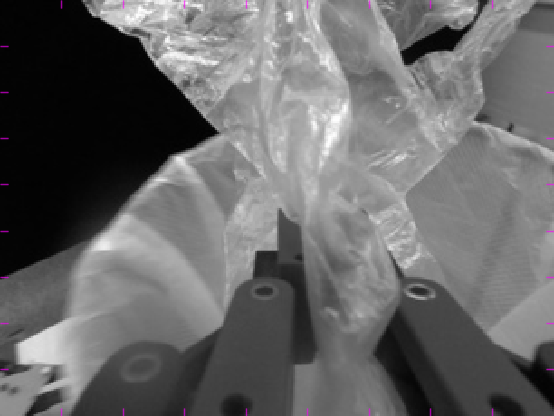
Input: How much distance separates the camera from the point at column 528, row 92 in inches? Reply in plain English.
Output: The point at column 528, row 92 lies at roughly 57.4 inches from the camera.
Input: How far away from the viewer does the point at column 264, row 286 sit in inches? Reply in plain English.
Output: From the viewpoint of this photo, the point at column 264, row 286 is 3.0 inches away.
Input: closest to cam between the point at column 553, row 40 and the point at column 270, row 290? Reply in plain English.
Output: In the comparison between the point at column 553, row 40 and the point at column 270, row 290, the closer to the camera is the point at column 270, row 290.
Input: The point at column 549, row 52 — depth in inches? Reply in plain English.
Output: The point at column 549, row 52 has a depth from the camera of 50.7 inches.
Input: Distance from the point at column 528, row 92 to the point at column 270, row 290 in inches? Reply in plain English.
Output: Taking depth into account, the point at column 270, row 290 and the point at column 528, row 92 are 69.7 inches apart.
